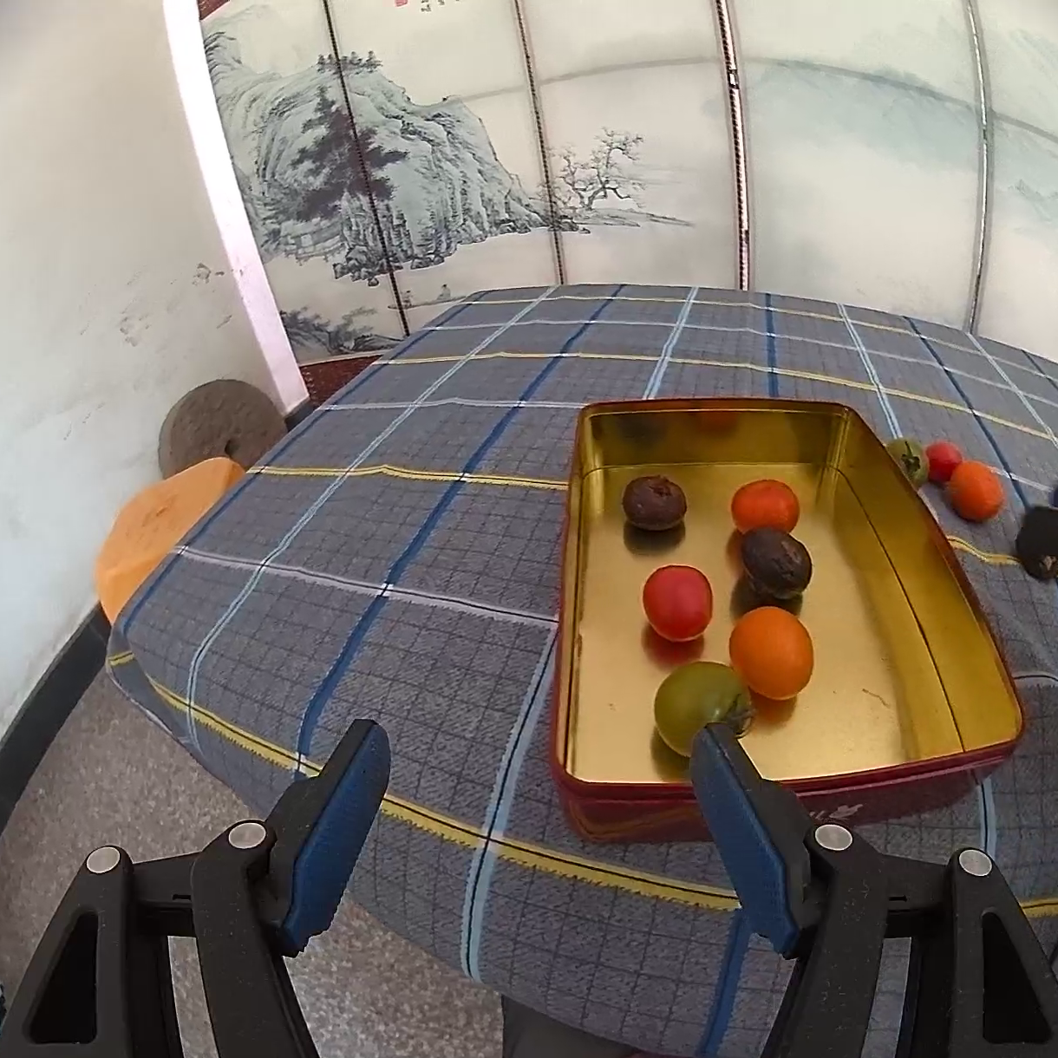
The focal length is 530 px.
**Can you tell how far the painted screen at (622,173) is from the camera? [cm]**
86.4cm.

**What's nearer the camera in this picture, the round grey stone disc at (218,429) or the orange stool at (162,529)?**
The orange stool.

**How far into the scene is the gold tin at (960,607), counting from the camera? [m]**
0.175m.

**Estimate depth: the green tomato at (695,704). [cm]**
17.8cm.

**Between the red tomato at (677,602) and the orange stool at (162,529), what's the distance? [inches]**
32.9in.

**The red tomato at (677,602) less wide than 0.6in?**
No.

